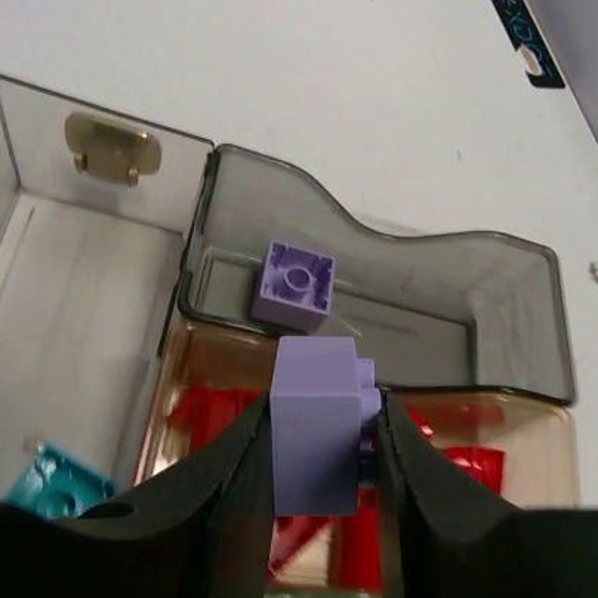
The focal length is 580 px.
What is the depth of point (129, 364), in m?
0.244
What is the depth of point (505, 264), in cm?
27.9
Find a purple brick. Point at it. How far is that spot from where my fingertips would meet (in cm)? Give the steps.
Where the fingertips would meet: at (328, 406), depth ~ 14.9 cm
Purple brick: at (324, 395), depth ~ 12.5 cm
Ahead = object depth - fingertip depth = 12.5 - 14.9 = -2.4 cm
Right of the fingertips ~ 0.0 cm
Down from the fingertips ~ -0.5 cm
Distance = sqrt(ahead**2 + right**2 + down**2) = sqrt((-2.4)**2 + 0.0**2 + (-0.5)**2) = 2.5 cm
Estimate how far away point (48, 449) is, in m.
0.199
